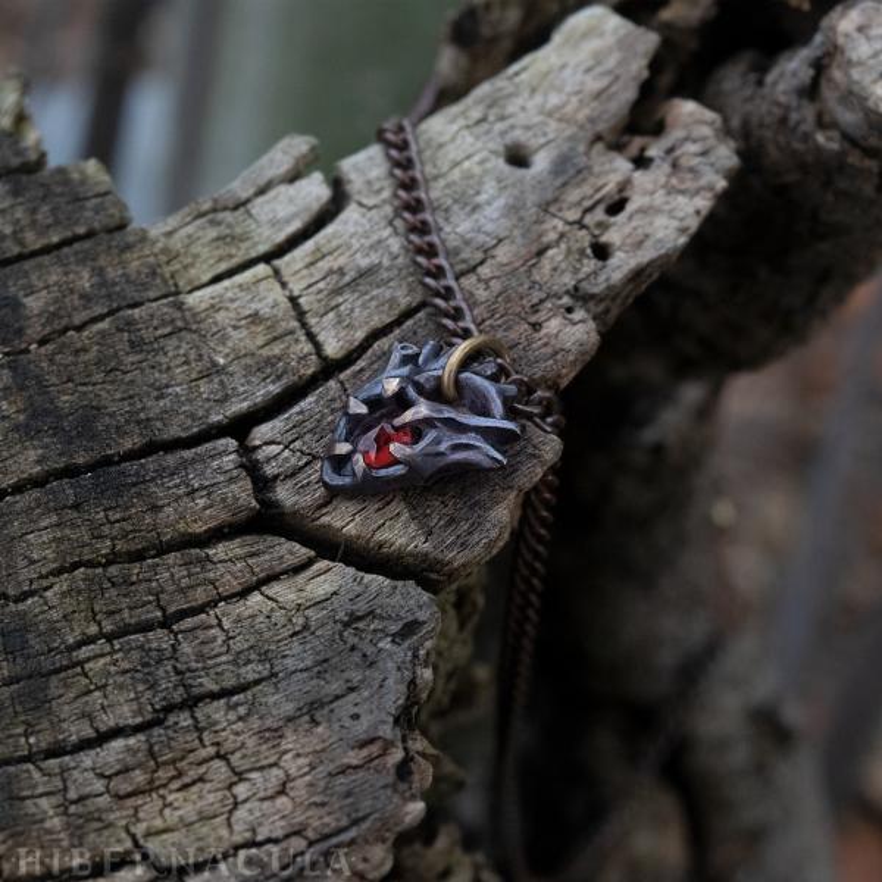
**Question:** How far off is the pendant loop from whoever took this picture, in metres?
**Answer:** 0.239 m.

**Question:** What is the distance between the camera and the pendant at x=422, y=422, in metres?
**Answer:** 0.237 m.

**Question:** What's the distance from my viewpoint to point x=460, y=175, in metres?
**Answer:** 0.264 m.

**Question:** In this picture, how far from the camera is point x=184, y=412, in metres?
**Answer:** 0.237 m.

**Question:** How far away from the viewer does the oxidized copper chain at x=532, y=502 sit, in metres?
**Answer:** 0.258 m.

